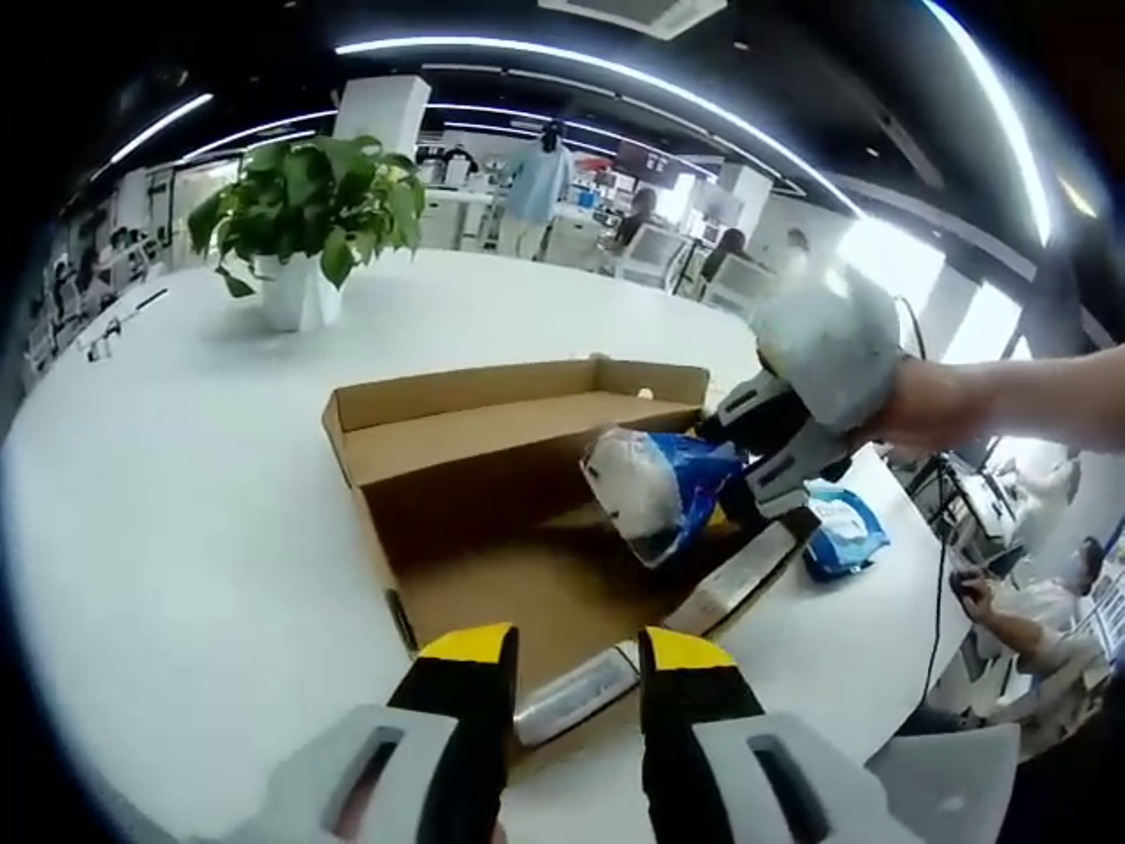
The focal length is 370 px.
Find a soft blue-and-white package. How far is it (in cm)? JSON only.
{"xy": [654, 482], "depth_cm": 21.1}
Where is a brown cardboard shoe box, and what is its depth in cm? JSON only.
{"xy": [489, 531], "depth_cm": 26.0}
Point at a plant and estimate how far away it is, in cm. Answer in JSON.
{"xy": [338, 201], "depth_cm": 29.7}
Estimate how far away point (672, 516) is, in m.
0.21
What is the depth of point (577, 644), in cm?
22.2
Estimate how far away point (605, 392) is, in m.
0.41
